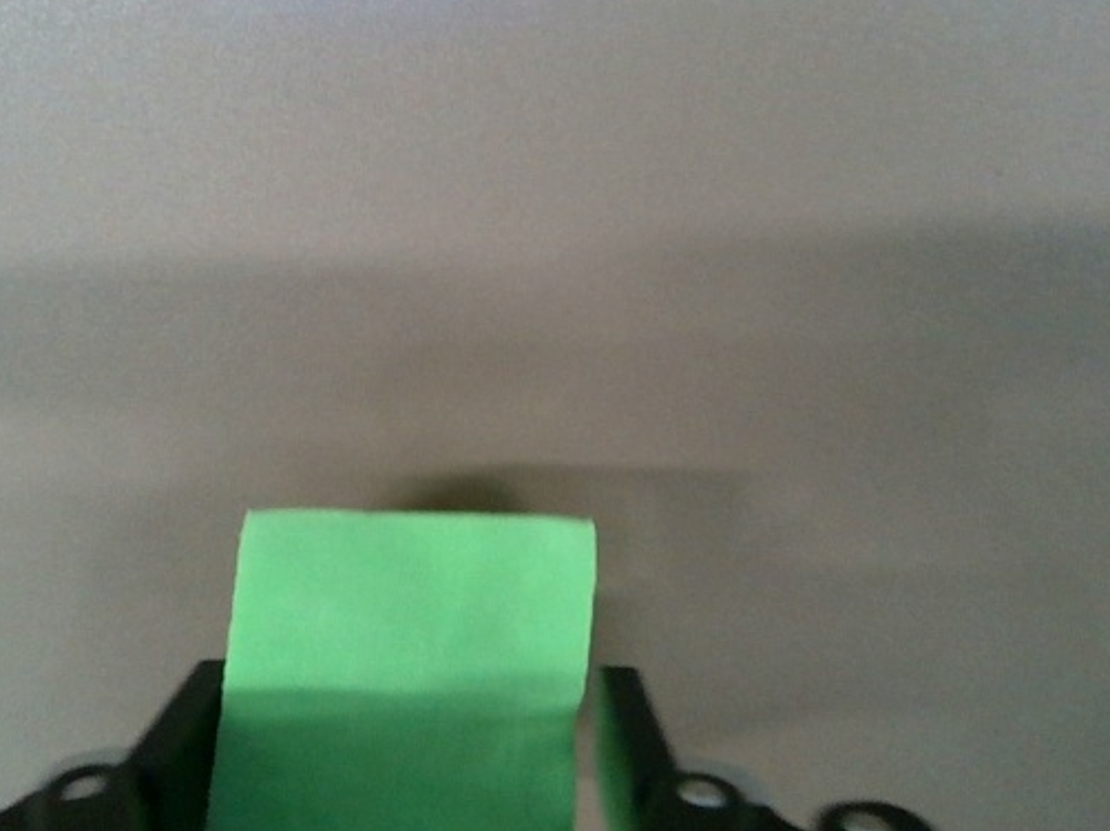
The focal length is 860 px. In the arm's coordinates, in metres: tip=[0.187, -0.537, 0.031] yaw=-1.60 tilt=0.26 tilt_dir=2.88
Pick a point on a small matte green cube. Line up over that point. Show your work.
Small matte green cube: at (399, 737)
Spot straight below the gripper: (417, 726)
Offset right in the picture ≈ 0.001 m
Offset up in the picture ≈ 0.021 m
Picture right, in the arm's axes = (cos(yaw), sin(yaw)) = (cos(-1.60), sin(-1.60)) = (-0.029, -1.000)
Picture up, in the arm's axes = (-sin(yaw), cos(yaw)) = (1.000, -0.029)
Move = offset right * picture right + offset up * picture up = 0.001 * (-0.029, -1.000) + 0.021 * (1.000, -0.029) = (0.021, -0.002) m
New position = tip + move = (0.187, -0.537) + (0.021, -0.002) = (0.208, -0.539) m
Distance to move = sqrt(0.021^2 + (-0.002)^2) = 0.021 m
Lined up before the move (within 0.02 m)? 0.021 >= 0.02, so no
